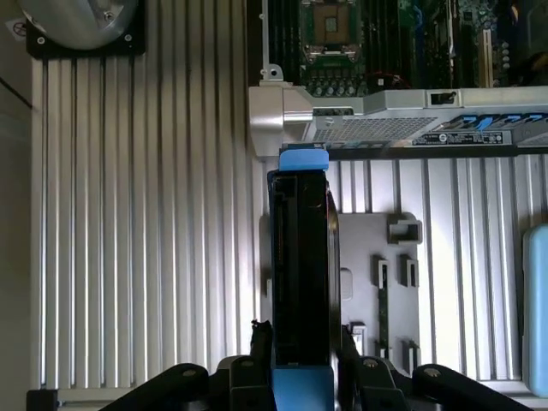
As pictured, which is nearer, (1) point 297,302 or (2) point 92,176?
(1) point 297,302

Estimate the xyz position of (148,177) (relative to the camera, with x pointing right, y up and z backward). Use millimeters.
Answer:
(-169, 43, -454)

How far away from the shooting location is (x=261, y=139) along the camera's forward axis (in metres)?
0.317

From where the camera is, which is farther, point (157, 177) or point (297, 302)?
point (157, 177)

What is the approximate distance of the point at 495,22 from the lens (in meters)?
0.436

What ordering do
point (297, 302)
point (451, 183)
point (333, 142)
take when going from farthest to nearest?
point (451, 183) → point (333, 142) → point (297, 302)

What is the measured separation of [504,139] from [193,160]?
408 millimetres

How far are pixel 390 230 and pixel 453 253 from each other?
0.310ft

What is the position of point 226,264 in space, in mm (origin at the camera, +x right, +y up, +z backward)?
(-62, -73, -448)

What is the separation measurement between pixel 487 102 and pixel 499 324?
12.23 inches

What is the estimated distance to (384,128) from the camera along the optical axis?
0.340 m

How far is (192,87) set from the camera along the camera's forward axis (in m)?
0.458

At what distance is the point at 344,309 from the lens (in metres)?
0.434

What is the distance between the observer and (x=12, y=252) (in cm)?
55.6

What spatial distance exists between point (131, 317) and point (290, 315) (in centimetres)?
40.4

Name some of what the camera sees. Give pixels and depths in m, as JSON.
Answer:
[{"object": "disk", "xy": [301, 266], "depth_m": 0.115}, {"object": "blue bracket", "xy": [304, 159], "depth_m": 0.119}]

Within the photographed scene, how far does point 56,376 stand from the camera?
449 millimetres

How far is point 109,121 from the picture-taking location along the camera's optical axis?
1.502 feet
